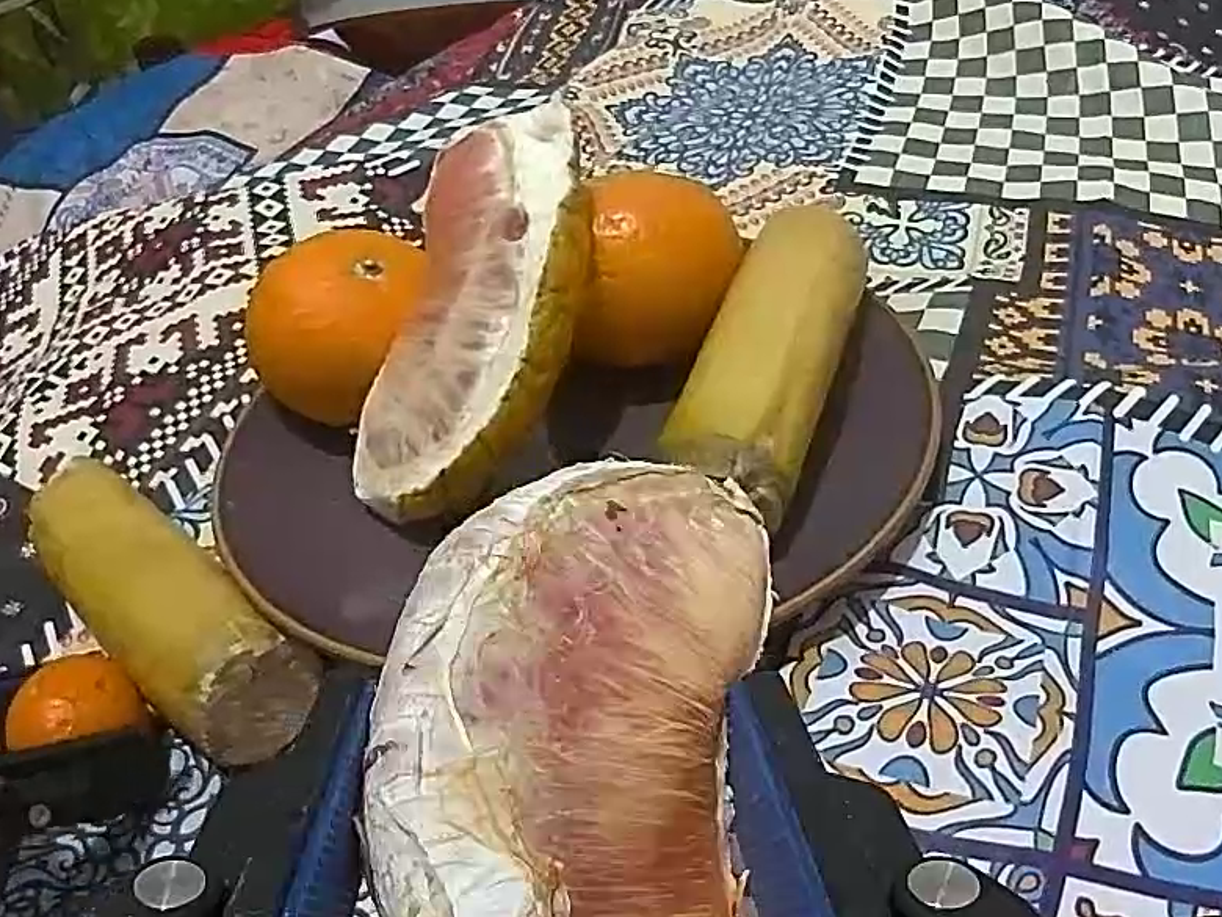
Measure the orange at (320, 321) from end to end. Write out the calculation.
Actual size ~ 5.6 cm
Edges: (280, 404), (365, 231)
Size in pixels = sqrt((365 - 280)**2 + (404 - 231)**2) = 193 px
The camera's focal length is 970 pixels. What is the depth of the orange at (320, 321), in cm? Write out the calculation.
Depth = focal length * actual size / size in pixels = 970 * 5.6 / 193 = 28.1 cm
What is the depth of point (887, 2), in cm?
43.8
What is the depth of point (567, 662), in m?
0.111
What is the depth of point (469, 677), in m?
0.108
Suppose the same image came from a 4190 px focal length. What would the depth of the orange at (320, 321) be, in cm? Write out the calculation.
Depth = focal length * actual size / size in pixels = 4190 * 5.6 / 193 = 121.6 cm
